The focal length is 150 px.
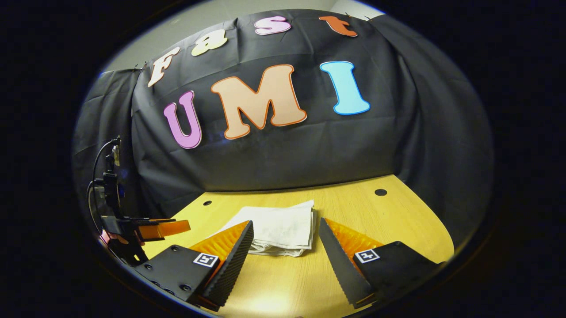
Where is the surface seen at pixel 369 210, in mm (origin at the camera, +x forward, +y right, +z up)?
(395, 299, -185)

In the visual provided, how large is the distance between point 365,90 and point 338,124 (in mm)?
231

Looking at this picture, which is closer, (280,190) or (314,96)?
(314,96)

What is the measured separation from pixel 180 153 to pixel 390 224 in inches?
37.99

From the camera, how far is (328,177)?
0.609 m

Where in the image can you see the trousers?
(279, 227)

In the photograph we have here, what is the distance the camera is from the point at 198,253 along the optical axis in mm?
65

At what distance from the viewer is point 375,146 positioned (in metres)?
0.520

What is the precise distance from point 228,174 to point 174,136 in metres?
0.384

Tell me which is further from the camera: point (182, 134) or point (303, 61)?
point (182, 134)

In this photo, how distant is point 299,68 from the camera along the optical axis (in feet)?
1.523

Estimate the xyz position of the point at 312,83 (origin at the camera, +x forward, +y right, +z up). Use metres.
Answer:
(0.487, 0.122, 0.372)

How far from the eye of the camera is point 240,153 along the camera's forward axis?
60.9 cm

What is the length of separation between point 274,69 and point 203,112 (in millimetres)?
376

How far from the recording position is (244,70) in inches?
18.31

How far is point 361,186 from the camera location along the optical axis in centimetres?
55.9

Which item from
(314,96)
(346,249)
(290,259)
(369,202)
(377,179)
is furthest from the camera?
(377,179)

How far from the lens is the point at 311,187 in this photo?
2.177ft
